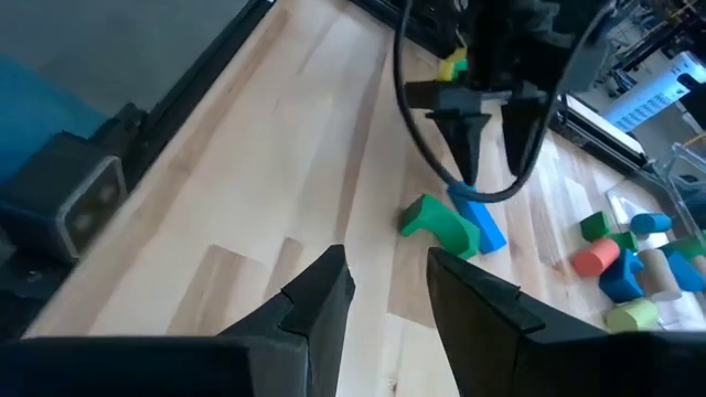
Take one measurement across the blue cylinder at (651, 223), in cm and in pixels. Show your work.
Actual span ≈ 5.5 cm
Endpoints: (630, 225), (670, 222)
Span in pixels = √((670 − 630)² + (225 − 222)²) = 40 px
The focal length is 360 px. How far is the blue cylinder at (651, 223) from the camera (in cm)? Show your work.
Depth = focal length × actual span / span in pixels = 360 × 5.5 / 40 = 49.5 cm
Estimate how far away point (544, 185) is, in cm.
47.4
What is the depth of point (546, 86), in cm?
27.9
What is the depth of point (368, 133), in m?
0.355
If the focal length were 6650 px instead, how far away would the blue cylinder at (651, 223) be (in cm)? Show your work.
Depth = focal length × actual span / span in pixels = 6650 × 5.5 / 40 = 914.4 cm
